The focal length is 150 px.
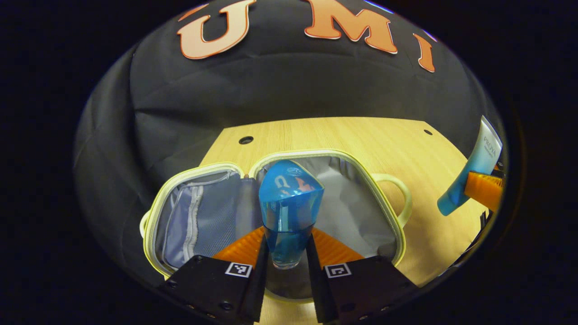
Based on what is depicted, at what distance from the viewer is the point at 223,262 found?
65mm

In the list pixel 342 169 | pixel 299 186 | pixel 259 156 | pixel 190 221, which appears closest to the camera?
pixel 299 186

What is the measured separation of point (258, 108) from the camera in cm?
52.9

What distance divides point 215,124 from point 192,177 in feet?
1.231

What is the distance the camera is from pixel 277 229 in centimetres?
8.9

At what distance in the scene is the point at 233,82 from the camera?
1.364 ft

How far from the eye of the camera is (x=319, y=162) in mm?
332

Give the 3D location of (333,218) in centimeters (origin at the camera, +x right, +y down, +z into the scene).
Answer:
(8.3, 11.3, 24.4)

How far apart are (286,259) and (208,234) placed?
0.572 ft

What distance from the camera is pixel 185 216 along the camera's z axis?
0.235 metres

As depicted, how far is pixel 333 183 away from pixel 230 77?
1.688ft

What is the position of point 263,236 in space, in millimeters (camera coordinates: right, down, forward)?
(-23, 74, 118)

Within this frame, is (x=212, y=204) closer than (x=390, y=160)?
Yes

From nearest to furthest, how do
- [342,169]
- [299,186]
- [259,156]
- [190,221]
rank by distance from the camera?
[299,186] → [190,221] → [342,169] → [259,156]

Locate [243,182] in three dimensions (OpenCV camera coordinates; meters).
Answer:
(-0.085, 0.036, 0.262)

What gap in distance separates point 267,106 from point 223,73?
0.776 feet

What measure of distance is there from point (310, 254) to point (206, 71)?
0.624 meters

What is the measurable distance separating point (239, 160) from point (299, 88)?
363 mm

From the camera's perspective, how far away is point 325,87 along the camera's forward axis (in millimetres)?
462

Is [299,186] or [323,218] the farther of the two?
[323,218]

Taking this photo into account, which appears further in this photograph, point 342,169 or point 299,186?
point 342,169

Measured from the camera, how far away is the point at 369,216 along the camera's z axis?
21.2 centimetres

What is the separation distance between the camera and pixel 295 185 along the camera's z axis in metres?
0.079
